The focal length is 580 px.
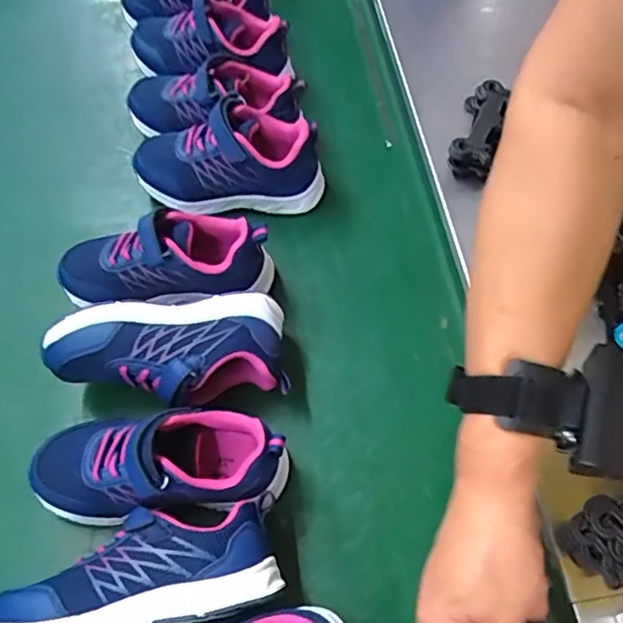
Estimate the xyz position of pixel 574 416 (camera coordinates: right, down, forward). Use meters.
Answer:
(0.140, 0.057, 0.295)

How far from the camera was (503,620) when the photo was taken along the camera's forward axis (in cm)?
26.0

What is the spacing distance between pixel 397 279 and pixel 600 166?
0.803 feet

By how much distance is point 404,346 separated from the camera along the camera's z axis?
0.470 m

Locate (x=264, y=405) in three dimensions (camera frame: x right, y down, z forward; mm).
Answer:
(-36, 76, 450)

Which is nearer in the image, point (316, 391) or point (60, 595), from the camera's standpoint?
point (60, 595)

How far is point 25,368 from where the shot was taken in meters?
0.474

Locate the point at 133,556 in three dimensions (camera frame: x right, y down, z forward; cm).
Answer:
(-10.5, 14.6, 33.5)

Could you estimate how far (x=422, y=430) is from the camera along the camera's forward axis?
1.409 ft

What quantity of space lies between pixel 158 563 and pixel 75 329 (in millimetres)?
174

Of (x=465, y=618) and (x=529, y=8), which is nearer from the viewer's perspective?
(x=465, y=618)

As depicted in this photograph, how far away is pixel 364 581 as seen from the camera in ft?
1.234

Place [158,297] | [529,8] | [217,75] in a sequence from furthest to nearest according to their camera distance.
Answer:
[529,8] > [217,75] > [158,297]

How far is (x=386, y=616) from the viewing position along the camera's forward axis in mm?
365

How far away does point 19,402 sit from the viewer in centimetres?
46.0

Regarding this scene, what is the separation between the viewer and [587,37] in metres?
0.269

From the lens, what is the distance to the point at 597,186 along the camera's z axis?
0.287 metres

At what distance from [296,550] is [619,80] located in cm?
33.1

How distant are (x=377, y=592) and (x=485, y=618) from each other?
12.7cm

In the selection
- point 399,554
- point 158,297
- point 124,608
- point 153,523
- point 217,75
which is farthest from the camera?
point 217,75

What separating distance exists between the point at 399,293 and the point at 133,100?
329 mm

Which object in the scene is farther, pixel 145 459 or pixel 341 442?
pixel 341 442

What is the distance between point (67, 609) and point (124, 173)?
430 millimetres
